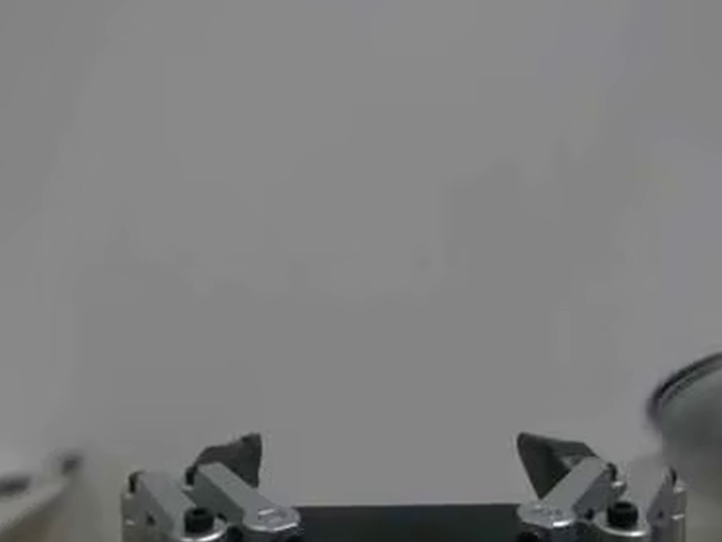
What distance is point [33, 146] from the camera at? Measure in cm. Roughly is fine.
Approximately 63 cm.
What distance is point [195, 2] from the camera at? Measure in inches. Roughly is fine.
Approximately 24 in.
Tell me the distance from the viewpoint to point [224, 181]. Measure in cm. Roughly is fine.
Approximately 62 cm.
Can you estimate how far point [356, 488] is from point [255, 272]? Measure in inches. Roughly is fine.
Approximately 9 in.
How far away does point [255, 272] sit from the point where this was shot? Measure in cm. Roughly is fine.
Approximately 62 cm.
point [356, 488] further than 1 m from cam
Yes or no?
No.
